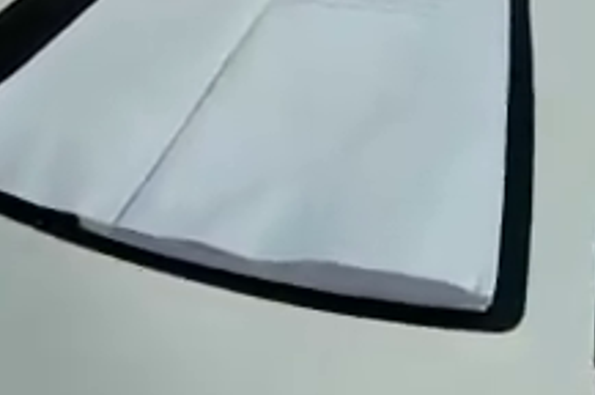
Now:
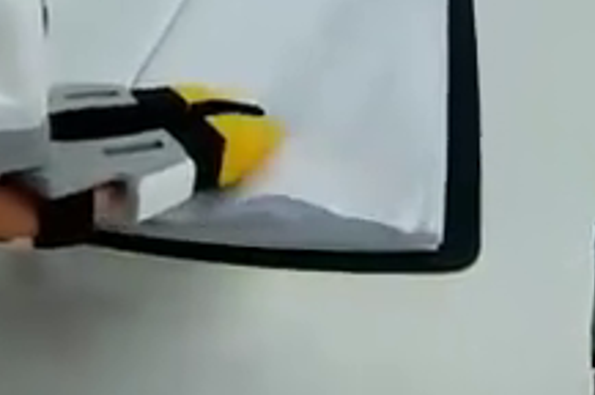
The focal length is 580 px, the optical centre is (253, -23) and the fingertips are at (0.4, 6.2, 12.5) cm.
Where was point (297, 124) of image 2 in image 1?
[356, 174]
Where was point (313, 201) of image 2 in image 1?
[369, 253]
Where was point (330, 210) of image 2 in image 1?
[386, 264]
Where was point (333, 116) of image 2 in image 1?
[392, 170]
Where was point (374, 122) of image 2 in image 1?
[433, 180]
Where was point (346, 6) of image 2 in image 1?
[408, 58]
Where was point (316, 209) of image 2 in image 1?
[372, 261]
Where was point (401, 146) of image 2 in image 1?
[460, 208]
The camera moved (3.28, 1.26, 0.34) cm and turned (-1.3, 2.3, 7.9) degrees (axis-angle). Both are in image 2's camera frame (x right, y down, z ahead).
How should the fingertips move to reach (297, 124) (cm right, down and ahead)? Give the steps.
Same point in image 1: (356, 174)
Lens distortion: too large to triangulate
Depth by eye ≈ 27.3 cm
Right of the camera ≈ 2.1 cm
Down from the camera ≈ 7.1 cm
From the fingertips = (right, down, depth) − fingertips = (2.1, 7.1, 27.3) − (0.4, 6.2, 12.5) = (1.7, 0.9, 14.8) cm
Would closing now pinch that exact spot? no
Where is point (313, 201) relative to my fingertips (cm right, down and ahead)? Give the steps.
Same point in image 1: (369, 253)
Lens distortion: too large to triangulate
Depth by eye ≈ 22.6 cm
Right of the camera ≈ 2.5 cm
Down from the camera ≈ 9.2 cm
From the fingertips = (right, down, depth) − fingertips = (2.5, 9.2, 22.6) − (0.4, 6.2, 12.5) = (2.1, 3.0, 10.1) cm
Would closing now pinch that exact spot? no
